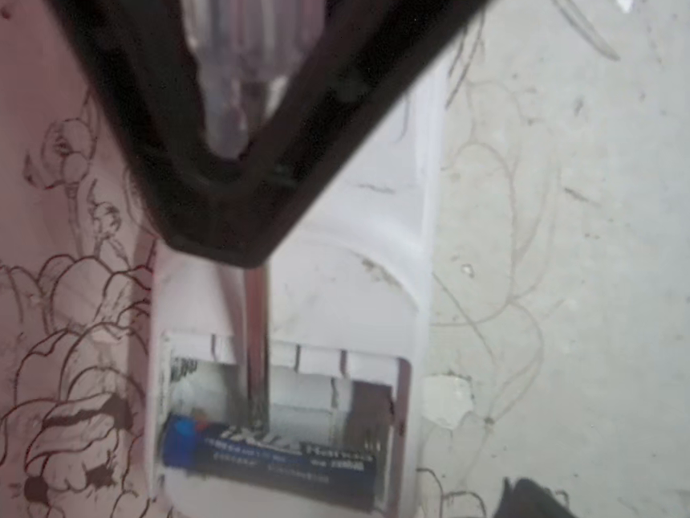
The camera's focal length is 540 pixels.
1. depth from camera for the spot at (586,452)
13.2 centimeters
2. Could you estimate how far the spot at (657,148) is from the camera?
12.5 centimeters
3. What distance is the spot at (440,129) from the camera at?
11.2 centimeters
